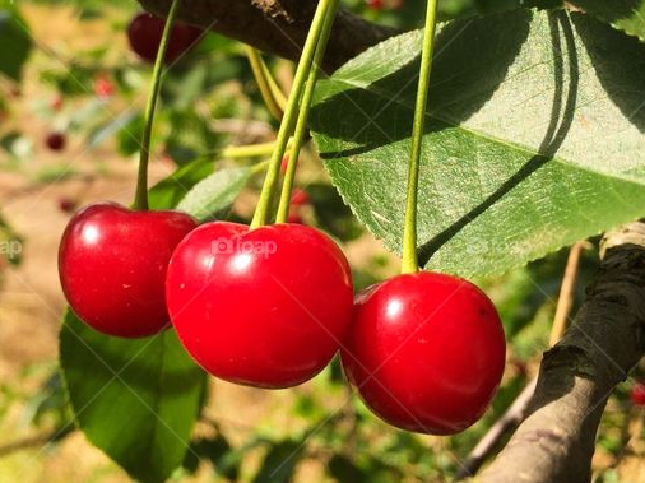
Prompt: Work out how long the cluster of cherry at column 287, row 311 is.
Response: 2.0 in

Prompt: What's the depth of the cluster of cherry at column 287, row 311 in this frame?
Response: 6.7 in

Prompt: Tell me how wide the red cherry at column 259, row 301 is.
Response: 0.8 in

